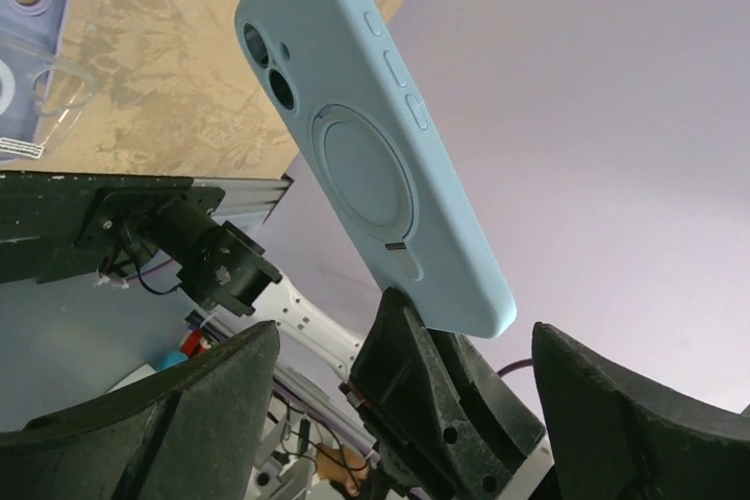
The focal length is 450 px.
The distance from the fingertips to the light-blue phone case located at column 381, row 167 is 2.2 inches.
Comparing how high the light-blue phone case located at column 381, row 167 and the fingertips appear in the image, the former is higher.
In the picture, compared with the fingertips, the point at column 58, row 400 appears lower.
